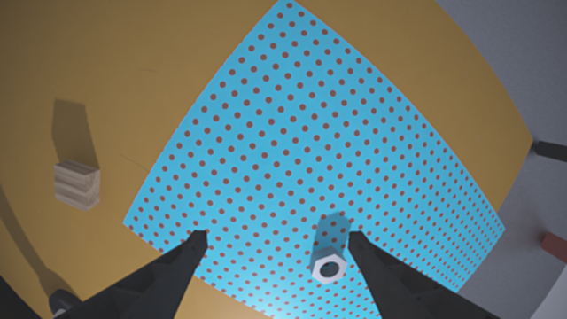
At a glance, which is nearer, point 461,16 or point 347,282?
point 347,282

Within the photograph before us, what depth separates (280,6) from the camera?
0.19 metres

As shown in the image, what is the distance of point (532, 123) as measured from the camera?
1.26 m

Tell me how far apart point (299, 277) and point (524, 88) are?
212.7 cm

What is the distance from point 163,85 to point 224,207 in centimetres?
12.4

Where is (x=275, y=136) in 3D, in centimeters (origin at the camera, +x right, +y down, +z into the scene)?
(-0.7, -2.0, 21.5)

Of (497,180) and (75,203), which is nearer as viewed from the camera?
(75,203)

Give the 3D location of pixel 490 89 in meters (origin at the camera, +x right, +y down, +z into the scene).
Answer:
(0.246, -0.083, 0.221)

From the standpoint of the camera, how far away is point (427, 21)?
20.3cm

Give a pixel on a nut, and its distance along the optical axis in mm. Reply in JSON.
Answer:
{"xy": [330, 271], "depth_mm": 237}

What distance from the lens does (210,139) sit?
0.695ft

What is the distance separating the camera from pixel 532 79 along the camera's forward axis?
3.933 ft

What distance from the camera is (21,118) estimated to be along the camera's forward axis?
0.19m

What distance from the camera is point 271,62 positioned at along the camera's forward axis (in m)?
0.20

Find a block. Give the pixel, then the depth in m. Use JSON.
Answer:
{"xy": [77, 184], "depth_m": 0.184}

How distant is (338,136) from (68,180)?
26.4 centimetres

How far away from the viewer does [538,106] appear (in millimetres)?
1244

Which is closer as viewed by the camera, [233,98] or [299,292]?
[233,98]

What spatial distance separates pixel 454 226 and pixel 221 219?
0.27 metres
